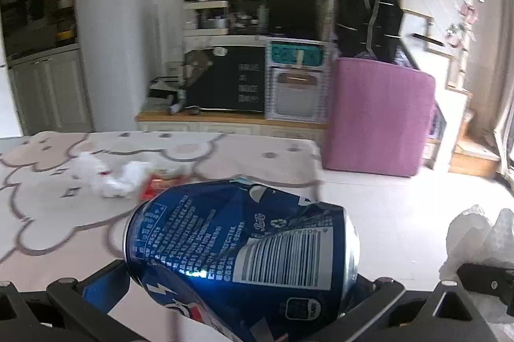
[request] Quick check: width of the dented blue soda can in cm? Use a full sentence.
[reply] The true width of the dented blue soda can is 6.3 cm.
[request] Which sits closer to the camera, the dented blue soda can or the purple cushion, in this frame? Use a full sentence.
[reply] Of the dented blue soda can and the purple cushion, the camera is closer to the dented blue soda can.
